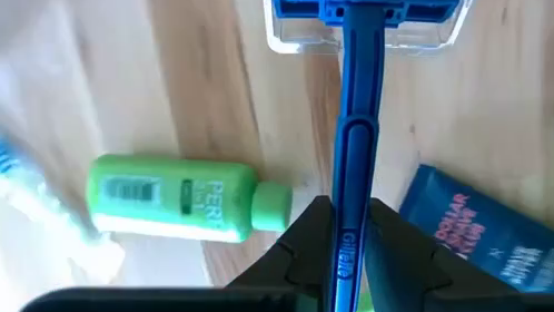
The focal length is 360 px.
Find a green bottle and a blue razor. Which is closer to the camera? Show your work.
Green bottle: at (172, 196), depth ~ 16.7 cm
Blue razor: at (352, 122), depth ~ 8.5 cm
Compare the depths: 8.5 < 16.7
Answer: blue razor
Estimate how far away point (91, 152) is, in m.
0.197
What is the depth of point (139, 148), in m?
0.193
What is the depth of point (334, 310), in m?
0.097
